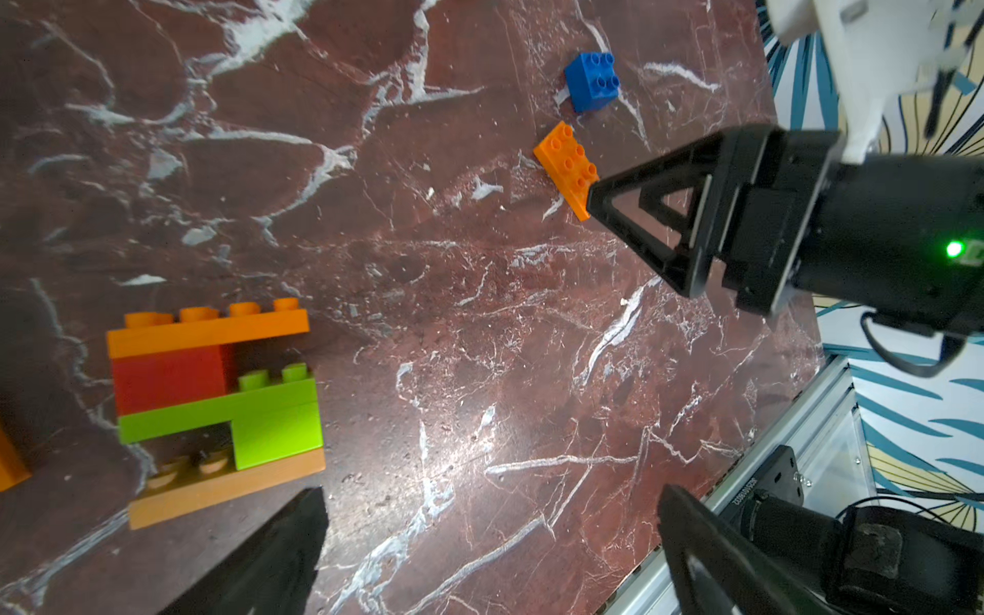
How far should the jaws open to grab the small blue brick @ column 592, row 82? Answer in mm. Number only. 38
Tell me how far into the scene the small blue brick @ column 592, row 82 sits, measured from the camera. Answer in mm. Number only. 274
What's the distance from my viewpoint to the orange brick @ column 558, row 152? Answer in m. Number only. 0.269
